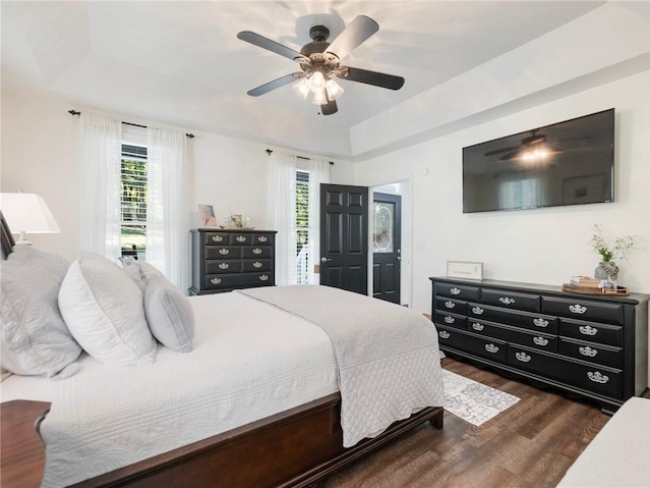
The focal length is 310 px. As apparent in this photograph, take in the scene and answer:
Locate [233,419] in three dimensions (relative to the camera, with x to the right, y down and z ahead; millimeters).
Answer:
(-368, 704, 1229)

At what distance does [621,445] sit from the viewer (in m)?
0.97

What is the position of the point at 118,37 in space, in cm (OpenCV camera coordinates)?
(-178, -178, 264)

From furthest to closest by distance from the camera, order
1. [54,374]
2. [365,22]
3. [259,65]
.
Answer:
[259,65] → [365,22] → [54,374]

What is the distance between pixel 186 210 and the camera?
379cm

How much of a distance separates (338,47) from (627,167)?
2581 mm

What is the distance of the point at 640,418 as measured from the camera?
1104mm

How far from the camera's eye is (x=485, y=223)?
11.6ft

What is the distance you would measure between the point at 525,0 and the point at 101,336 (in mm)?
3247

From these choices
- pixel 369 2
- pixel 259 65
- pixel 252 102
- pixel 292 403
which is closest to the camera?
pixel 292 403

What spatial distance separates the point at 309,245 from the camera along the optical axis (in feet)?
16.0

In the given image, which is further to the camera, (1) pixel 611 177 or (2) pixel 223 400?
(1) pixel 611 177

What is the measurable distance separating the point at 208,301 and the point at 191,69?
2.41 m

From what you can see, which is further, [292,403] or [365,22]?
[365,22]

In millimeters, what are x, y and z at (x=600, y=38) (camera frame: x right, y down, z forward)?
(2116, -1576, 2337)

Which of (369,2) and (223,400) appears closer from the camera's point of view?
(223,400)

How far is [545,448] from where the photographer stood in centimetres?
182

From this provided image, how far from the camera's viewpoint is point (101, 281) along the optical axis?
1191 millimetres

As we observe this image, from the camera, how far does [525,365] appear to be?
8.71ft

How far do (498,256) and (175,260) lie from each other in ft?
12.3

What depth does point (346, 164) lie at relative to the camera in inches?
210

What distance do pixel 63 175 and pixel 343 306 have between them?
3.28 meters

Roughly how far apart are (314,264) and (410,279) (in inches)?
58.1
